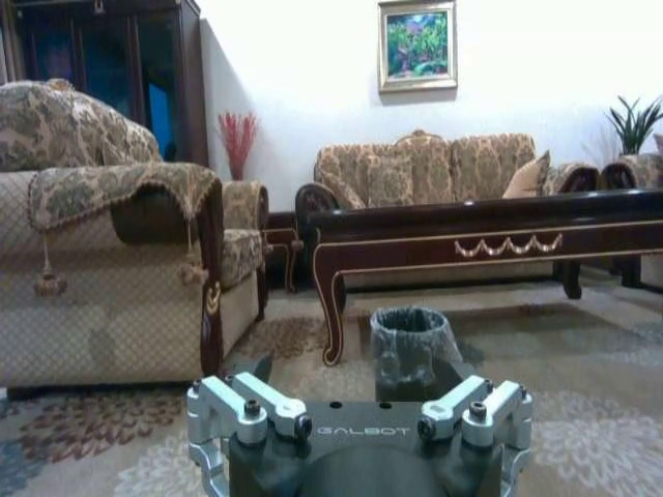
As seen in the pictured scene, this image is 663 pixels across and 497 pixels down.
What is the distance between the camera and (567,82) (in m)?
3.28

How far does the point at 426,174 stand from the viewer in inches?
121.75

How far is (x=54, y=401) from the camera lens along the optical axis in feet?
4.31

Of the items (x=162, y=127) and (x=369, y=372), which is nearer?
(x=369, y=372)

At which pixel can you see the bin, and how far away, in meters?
(407, 346), 0.898 meters

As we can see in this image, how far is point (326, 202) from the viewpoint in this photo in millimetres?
2439

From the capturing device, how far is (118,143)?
1701 mm

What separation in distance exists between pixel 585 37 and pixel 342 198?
274.4 centimetres

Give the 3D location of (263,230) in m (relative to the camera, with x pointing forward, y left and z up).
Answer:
(2.165, 0.463, 0.097)

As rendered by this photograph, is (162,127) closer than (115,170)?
No

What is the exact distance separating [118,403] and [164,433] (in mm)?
320

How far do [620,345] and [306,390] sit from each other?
1.35 meters

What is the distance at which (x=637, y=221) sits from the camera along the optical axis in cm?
137.8

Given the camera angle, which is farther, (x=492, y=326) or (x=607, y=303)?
(x=607, y=303)

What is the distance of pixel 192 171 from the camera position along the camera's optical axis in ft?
3.85

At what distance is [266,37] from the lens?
336.9cm

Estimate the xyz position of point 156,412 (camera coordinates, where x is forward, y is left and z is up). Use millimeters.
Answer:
(1198, 642, -438)

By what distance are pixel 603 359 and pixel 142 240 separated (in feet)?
5.86
